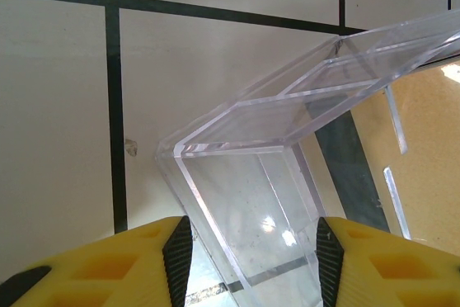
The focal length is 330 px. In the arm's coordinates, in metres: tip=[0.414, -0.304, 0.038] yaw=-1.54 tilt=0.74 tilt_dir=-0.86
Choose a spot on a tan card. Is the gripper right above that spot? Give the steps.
Tan card: at (435, 161)
Spot straight below the gripper: (208, 208)
Gap right in the image ≈ 0.051 m
Gap up in the image ≈ 0.019 m
Image right, in the arm's axes = (cos(yaw), sin(yaw)) = (cos(-1.54), sin(-1.54)) = (0.031, -1.000)
Image up, in the arm's axes = (-sin(yaw), cos(yaw)) = (1.000, 0.031)
Move = gap right × image right + gap up × image up = 0.051 × (0.031, -1.000) + 0.019 × (1.000, 0.031) = (0.021, -0.050) m
New position = tip + move = (0.414, -0.304) + (0.021, -0.050) = (0.435, -0.354) m
Length of the move = √(0.021² + (-0.050)²) = 0.054 m
Lined up (within 0.02 m)? 0.054 ≥ 0.02, so no
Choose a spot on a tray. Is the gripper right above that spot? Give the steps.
Tray: at (258, 120)
Spot straight below the gripper: (208, 208)
Gap right in the image ≈ 0.003 m
Gap up in the image ≈ 0.032 m
Image right, in the arm's axes = (cos(yaw), sin(yaw)) = (cos(-1.54), sin(-1.54)) = (0.031, -1.000)
Image up, in the arm's axes = (-sin(yaw), cos(yaw)) = (1.000, 0.031)
Move = gap right × image right + gap up × image up = 0.003 × (0.031, -1.000) + 0.032 × (1.000, 0.031) = (0.032, -0.002) m
New position = tip + move = (0.414, -0.304) + (0.032, -0.002) = (0.446, -0.306) m
Length of the move = √(0.032² + (-0.002)²) = 0.032 m
Lined up (within 0.02 m)? 0.032 ≥ 0.02, so no
